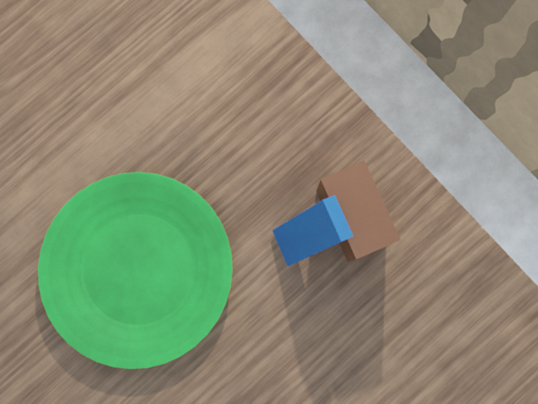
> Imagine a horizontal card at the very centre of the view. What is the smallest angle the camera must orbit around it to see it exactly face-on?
About 7°.
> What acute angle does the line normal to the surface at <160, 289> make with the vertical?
About 0°.
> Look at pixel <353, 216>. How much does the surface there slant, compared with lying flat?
About 0°.
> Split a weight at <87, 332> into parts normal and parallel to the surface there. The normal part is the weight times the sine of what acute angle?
About 70°.
